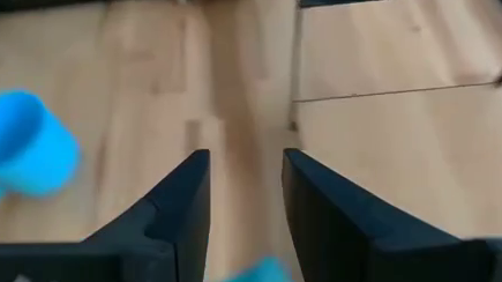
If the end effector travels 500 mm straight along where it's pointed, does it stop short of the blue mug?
No.
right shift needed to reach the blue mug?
No.
